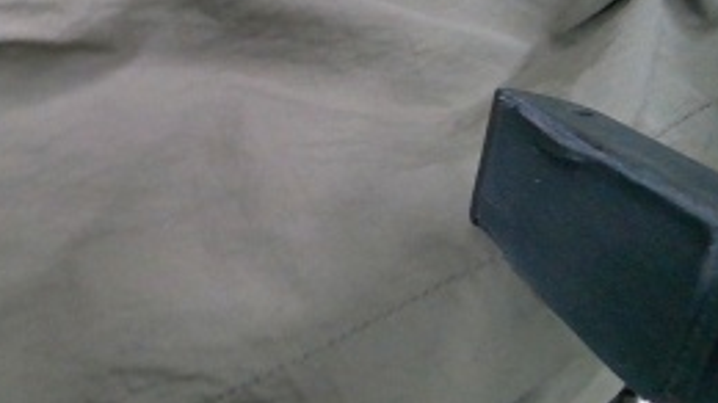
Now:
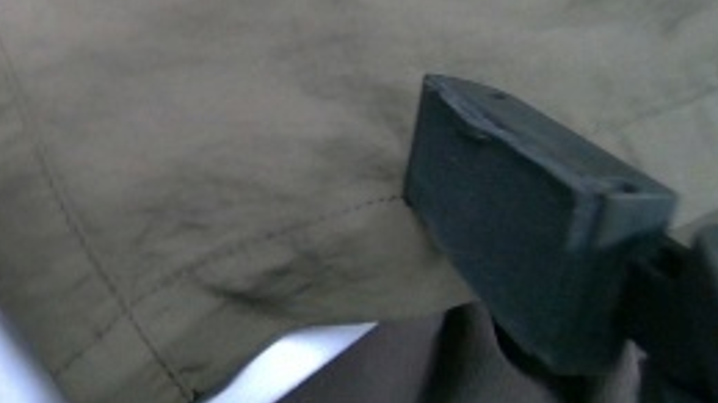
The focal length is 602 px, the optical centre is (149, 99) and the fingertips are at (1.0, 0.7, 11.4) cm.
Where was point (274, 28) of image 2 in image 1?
[176, 190]
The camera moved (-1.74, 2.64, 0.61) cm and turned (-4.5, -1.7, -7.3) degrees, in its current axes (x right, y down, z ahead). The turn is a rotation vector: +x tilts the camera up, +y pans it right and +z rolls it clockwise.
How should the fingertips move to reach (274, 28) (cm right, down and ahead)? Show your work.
In image 1: (176, 190)
Lens distortion: small
With the camera's turn undone = (176, 190) rotated by (4.5, 1.7, 7.3) degrees = (185, 146)
Disparity in y = 146 − 28 = 118 px
Pixels from centre = 146 − 99 = 47 px
Depth = (focal length × move down − pixels from centre × move ahead) / disparity = (602 × 2.64 − 47 × 0.61) / 118 = (1589.28 − 28.67) / 118 = 1560.61 / 118 = 13.2 cm
Right of the camera = (x − centre x) × depth / focal length = (274 − 149) × 13.2 / 602 = 2.7 cm
Down from the camera = (y − centre y) × depth / focal length = (28 − 99) × 13.2 / 602 = -1.6 cm
From the fingertips = (right, down, depth) − fingertips = (2.7, -1.6, 13.2) − (1.0, 0.7, 11.4) = (1.7, -2.3, 1.8) cm
Is that point where the fingertips would close? no
